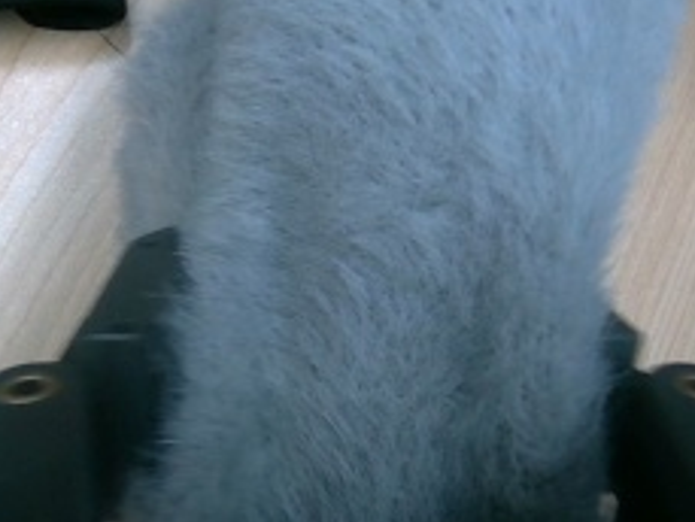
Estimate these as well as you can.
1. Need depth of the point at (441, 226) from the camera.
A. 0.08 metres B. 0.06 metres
A. 0.08 metres
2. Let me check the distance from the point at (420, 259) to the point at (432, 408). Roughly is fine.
0.02 metres
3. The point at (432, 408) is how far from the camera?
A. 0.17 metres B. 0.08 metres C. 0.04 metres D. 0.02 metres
B. 0.08 metres
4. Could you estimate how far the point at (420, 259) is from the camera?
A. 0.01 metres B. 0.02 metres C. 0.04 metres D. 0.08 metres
D. 0.08 metres
